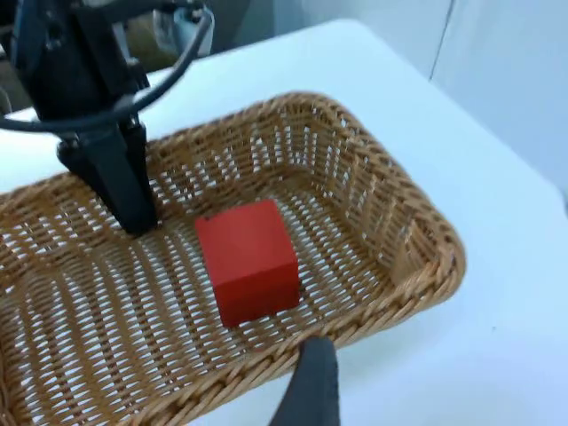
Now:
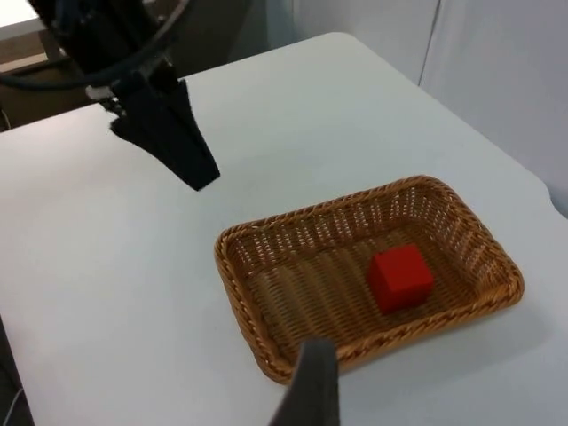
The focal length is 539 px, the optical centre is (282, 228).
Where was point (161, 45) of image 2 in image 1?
moved
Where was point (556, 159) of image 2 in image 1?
out of view
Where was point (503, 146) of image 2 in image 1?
[517, 149]
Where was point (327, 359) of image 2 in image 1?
on the gripper
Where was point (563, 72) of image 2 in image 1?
out of view
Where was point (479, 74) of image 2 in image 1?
[495, 71]
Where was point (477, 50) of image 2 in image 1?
[493, 44]
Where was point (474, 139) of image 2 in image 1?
[486, 140]
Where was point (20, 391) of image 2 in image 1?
out of view
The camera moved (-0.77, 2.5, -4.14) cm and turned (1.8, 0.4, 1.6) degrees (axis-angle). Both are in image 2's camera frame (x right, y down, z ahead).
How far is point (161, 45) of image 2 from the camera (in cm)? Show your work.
Match in image 1: it moved, so can't triangulate
Depth ≈ 31.3 cm
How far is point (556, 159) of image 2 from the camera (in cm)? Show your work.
Match in image 1: out of view, so can't triangulate
Depth ≈ 73.7 cm
